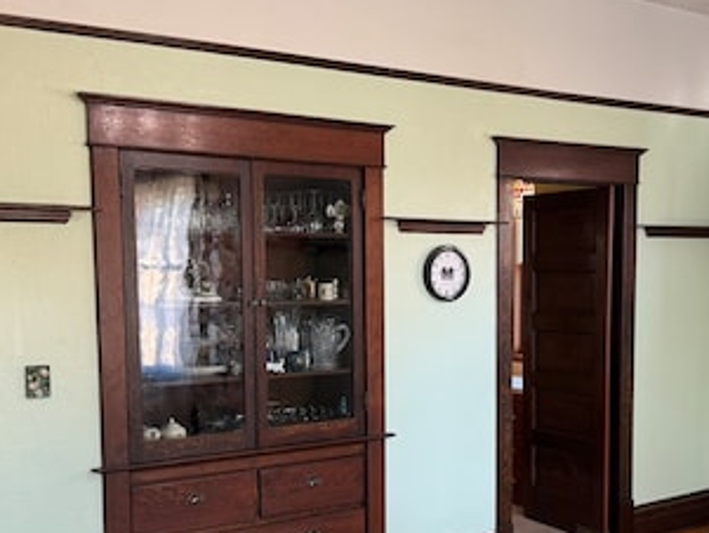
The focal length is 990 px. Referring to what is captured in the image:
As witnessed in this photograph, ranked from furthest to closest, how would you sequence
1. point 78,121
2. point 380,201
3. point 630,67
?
point 630,67
point 380,201
point 78,121

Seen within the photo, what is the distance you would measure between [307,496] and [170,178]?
150 centimetres

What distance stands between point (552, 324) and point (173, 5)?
2928mm

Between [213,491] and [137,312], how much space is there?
82 centimetres

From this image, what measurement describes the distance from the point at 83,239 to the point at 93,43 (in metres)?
0.74

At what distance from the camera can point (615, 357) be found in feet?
18.0

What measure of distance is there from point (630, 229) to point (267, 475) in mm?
2516

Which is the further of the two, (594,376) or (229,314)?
(594,376)

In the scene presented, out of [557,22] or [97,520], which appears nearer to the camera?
[97,520]

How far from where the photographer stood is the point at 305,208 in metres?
4.51

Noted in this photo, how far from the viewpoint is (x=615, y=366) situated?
5499mm

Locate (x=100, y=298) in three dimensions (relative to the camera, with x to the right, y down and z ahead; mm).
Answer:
(-973, 131, 3937)

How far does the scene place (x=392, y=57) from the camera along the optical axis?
470cm

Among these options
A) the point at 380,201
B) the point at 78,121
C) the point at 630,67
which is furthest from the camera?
the point at 630,67

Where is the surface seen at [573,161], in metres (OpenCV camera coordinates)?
(1.17, -0.56, 5.29)

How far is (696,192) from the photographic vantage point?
5802 mm

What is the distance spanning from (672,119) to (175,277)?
3.12 m

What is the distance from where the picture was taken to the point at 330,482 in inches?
177

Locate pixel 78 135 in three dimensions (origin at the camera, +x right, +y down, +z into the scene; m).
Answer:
(-1.03, -0.48, 3.92)

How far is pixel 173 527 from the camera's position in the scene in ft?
13.4

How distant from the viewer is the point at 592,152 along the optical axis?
536cm

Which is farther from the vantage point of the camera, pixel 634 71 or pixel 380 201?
pixel 634 71

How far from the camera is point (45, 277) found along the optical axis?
3.85 meters
